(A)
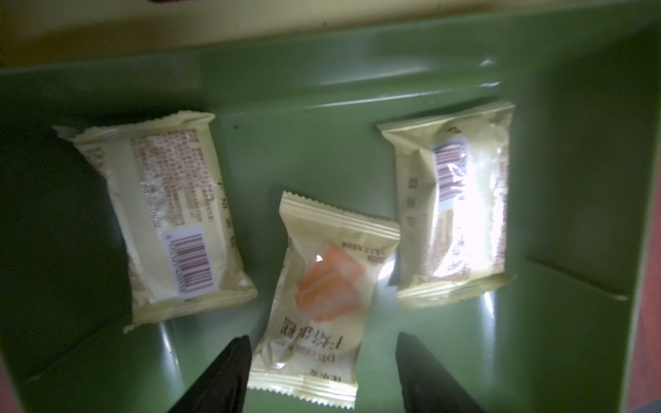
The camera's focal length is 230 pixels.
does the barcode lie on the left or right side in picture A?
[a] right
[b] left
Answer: b
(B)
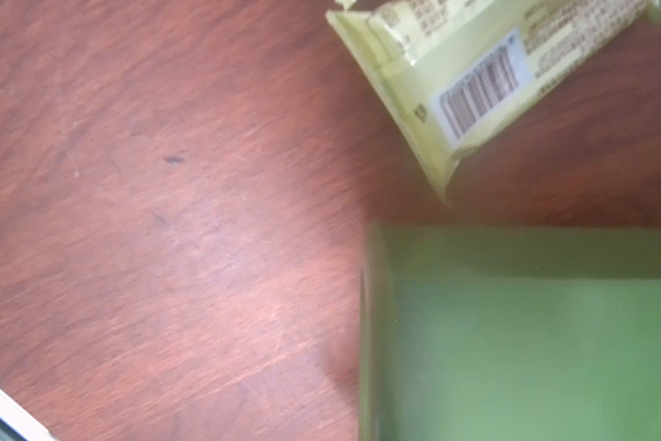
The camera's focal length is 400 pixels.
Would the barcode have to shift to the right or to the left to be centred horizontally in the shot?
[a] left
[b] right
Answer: a
